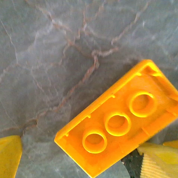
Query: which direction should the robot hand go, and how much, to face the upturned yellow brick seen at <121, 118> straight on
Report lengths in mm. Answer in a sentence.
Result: The in-plane displacement between the gripper axis and the upturned yellow brick seen at <121, 118> amounts to 27 millimetres to the right and 24 millimetres up.
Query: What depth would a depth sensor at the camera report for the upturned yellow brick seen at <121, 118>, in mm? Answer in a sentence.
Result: The scene depth at the upturned yellow brick seen at <121, 118> is 78 millimetres.
